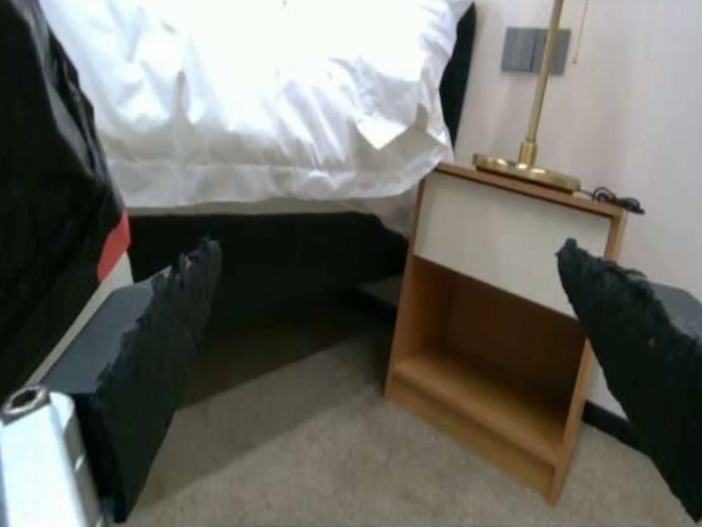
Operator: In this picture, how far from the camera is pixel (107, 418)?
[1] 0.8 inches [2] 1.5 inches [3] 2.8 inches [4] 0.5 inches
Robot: [3] 2.8 inches
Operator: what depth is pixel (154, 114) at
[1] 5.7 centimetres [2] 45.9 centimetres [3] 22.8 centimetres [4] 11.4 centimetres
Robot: [2] 45.9 centimetres
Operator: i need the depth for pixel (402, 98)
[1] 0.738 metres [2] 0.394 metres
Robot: [1] 0.738 metres
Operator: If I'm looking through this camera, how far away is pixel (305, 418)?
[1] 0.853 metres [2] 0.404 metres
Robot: [1] 0.853 metres
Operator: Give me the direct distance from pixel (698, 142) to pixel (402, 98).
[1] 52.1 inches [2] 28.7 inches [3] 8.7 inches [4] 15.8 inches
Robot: [2] 28.7 inches
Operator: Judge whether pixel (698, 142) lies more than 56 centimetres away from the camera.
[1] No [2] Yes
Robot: [2] Yes
